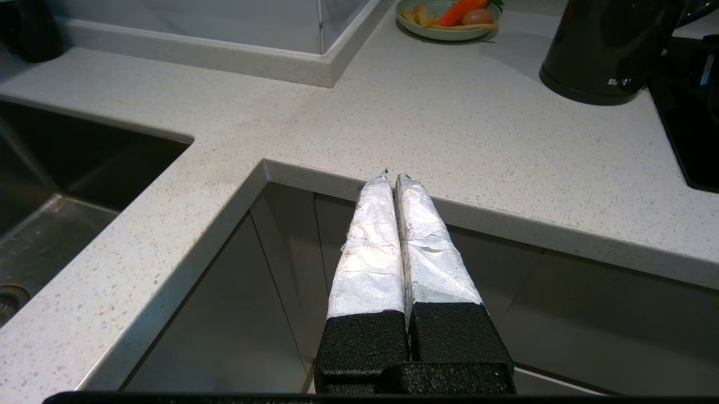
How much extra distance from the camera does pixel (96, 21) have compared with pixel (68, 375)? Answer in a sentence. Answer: Along the optical axis, pixel (96, 21) is offset behind pixel (68, 375) by 351 mm.
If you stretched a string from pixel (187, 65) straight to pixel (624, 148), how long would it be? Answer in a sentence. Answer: The actual distance between pixel (187, 65) and pixel (624, 148) is close to 668 mm.
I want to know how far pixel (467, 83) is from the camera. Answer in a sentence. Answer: Measured from the camera, pixel (467, 83) is 569 mm away.
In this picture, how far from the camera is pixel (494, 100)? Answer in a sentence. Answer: In camera coordinates, pixel (494, 100) has a depth of 538 mm.
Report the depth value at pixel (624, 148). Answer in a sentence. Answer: The z-distance from the camera to pixel (624, 148) is 460 mm.
